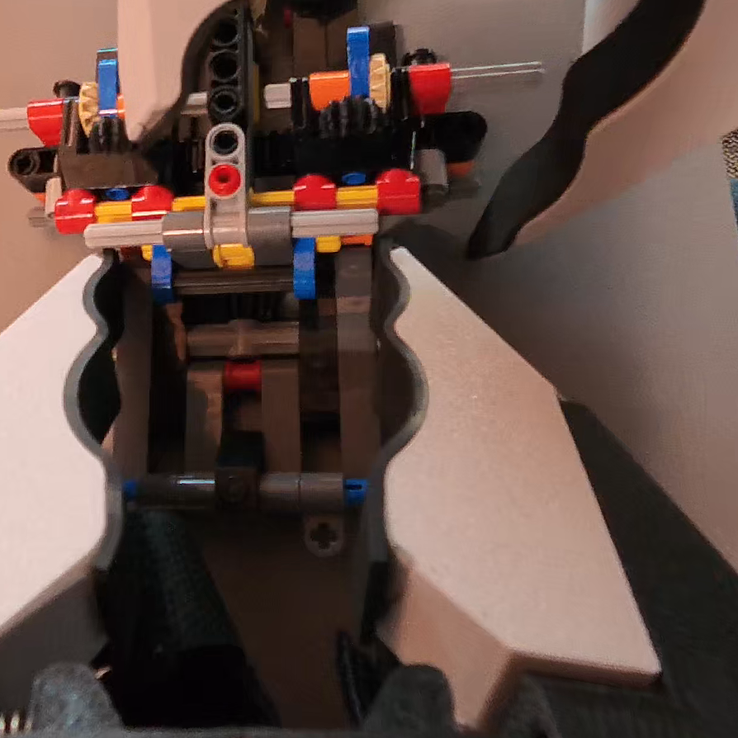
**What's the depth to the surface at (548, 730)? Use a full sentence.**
The distance from the camera to the surface at (548, 730) is 6.2 cm.

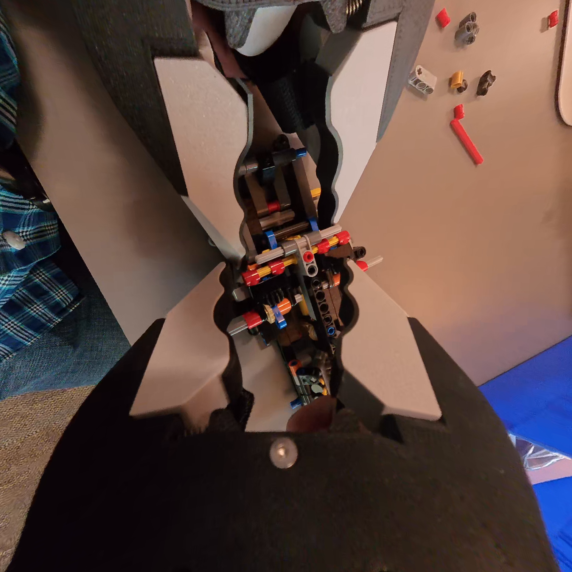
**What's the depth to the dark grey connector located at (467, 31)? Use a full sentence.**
The distance from the camera to the dark grey connector located at (467, 31) is 18.1 cm.

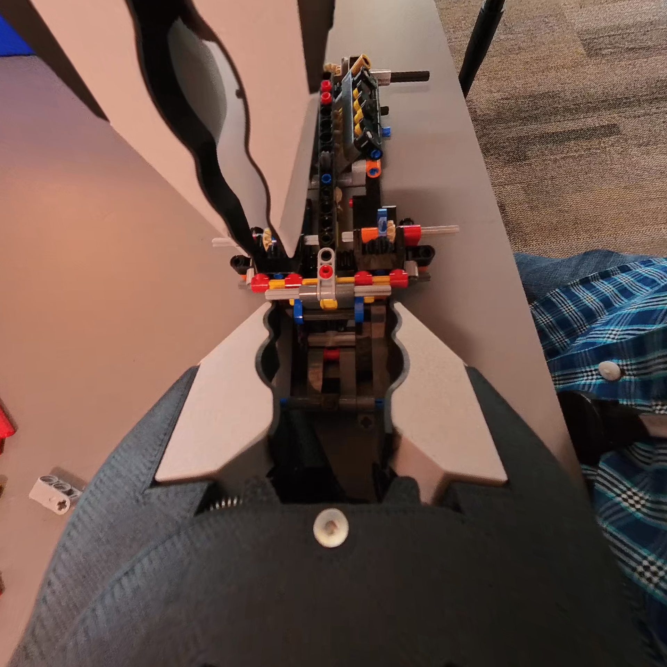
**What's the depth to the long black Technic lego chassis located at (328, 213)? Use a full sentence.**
The distance from the camera to the long black Technic lego chassis located at (328, 213) is 13.3 cm.

